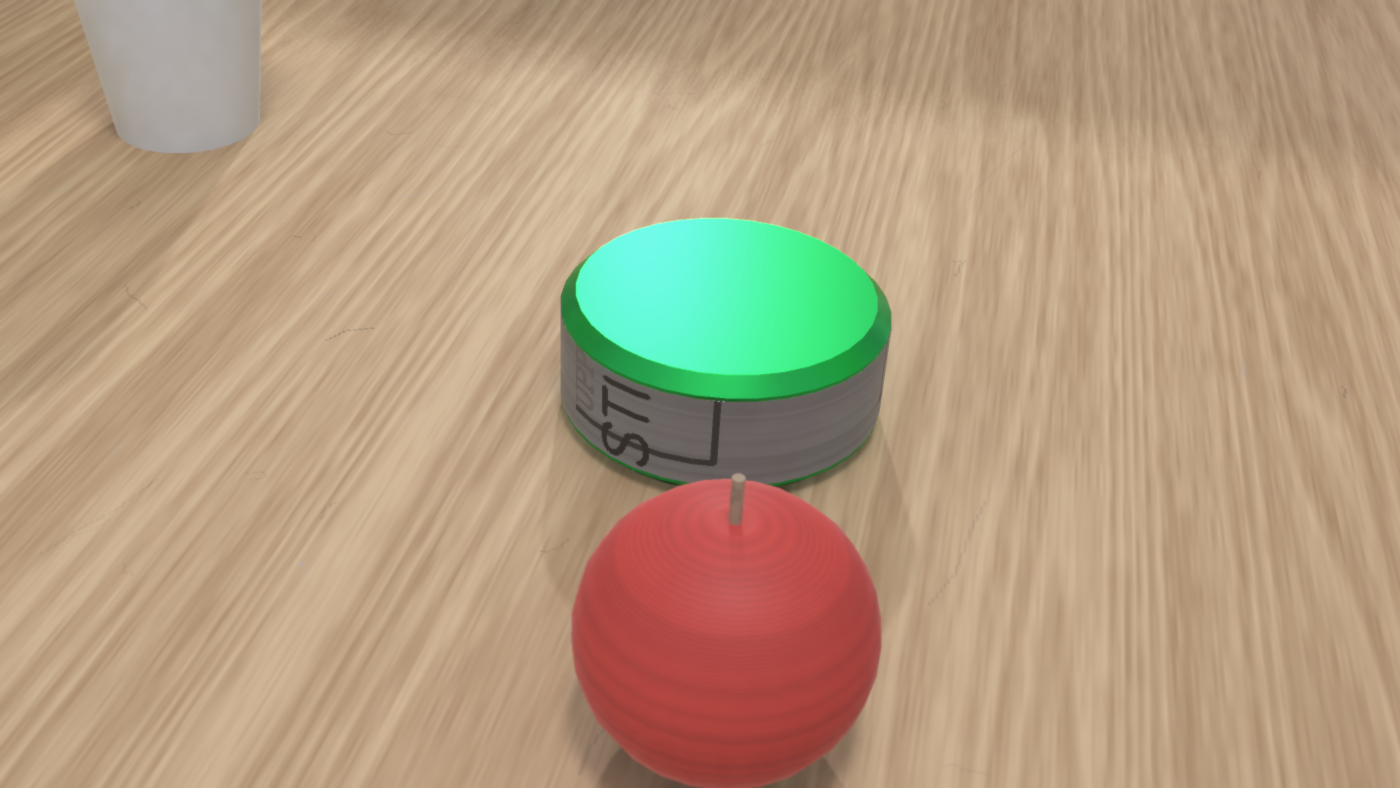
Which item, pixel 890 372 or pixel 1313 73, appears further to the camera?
pixel 1313 73

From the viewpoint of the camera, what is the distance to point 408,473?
14.99 inches

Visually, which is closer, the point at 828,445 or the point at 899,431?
the point at 828,445

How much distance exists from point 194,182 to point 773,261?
0.209 meters

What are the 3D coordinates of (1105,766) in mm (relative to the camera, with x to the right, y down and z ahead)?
(83, 76, 313)

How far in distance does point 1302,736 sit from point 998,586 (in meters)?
0.072

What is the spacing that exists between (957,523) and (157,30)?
0.977 ft

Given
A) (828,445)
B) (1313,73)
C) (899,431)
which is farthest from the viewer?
(1313,73)

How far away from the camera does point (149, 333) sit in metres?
0.426

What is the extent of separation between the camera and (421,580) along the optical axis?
34.9 centimetres

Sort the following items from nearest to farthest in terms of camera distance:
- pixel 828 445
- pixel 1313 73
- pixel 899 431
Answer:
pixel 828 445 < pixel 899 431 < pixel 1313 73

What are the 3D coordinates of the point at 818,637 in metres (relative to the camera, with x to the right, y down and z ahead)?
(0.021, 0.044, 0.275)

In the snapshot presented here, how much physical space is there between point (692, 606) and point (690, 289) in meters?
0.136

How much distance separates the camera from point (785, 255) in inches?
16.11

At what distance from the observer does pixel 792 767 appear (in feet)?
0.936

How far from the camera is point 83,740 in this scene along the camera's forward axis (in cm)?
30.6

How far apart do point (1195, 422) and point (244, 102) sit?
0.324 meters

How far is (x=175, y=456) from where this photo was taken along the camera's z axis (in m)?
0.382

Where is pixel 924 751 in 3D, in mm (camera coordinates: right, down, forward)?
(46, 73, 314)

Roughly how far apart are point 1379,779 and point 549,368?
0.744ft

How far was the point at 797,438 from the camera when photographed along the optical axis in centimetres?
37.1

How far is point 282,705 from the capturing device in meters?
0.316
